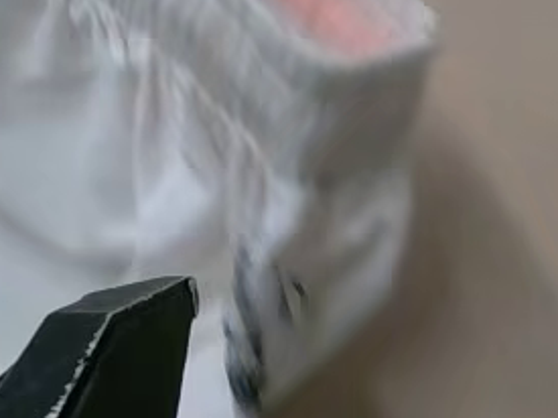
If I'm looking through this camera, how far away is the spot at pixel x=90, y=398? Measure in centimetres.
6.7 cm
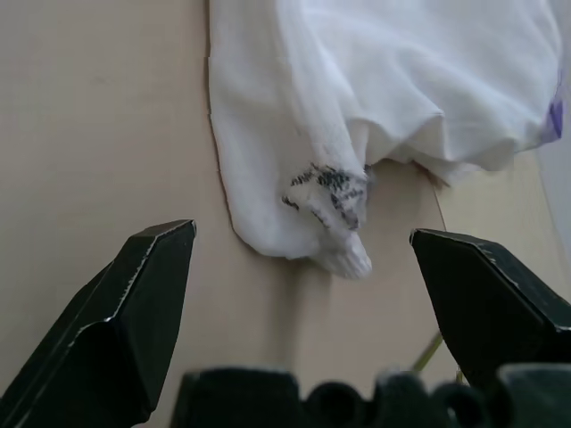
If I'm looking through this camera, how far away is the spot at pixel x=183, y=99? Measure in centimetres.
13.9 cm
